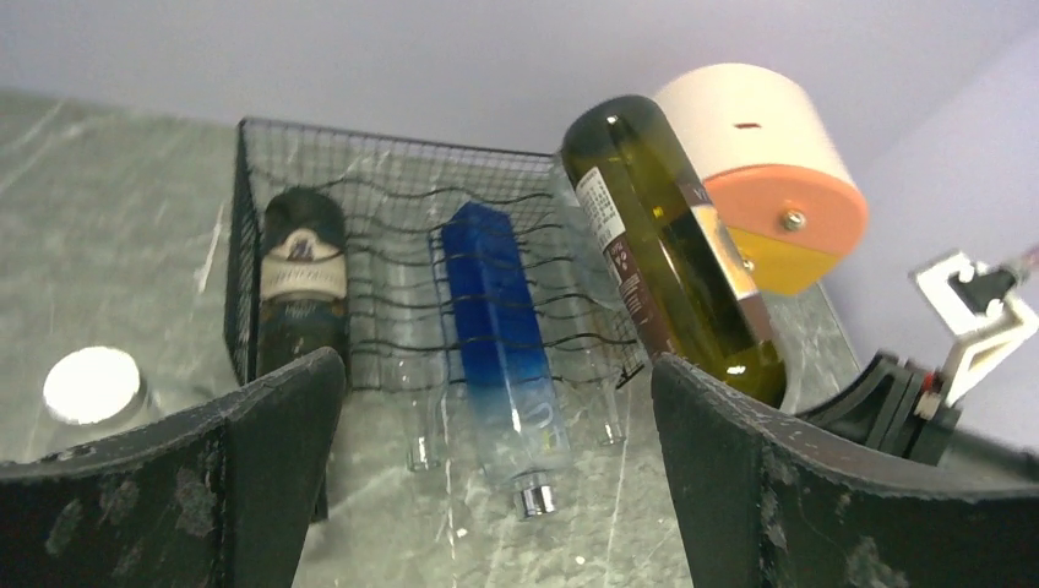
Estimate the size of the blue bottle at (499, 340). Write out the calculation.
Actual span ≈ 30.9 cm
Opposite edges: (469, 204), (538, 514)
Span in pixels = √((538 − 469)² + (514 − 204)²) = 318 px
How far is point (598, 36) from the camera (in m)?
0.574
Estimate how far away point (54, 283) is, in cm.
45.1
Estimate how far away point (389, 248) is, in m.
0.579
